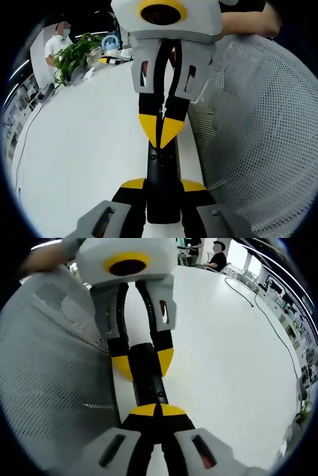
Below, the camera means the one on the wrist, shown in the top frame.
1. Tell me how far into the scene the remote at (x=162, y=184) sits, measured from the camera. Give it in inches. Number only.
4.0
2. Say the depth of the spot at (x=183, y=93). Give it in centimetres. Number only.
9.6
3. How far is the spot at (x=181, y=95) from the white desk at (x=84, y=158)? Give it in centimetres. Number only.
18.1
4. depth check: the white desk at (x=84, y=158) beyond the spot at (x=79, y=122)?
No.
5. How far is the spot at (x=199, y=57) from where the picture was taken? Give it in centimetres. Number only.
7.6
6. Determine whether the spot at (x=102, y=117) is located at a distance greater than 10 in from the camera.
No.
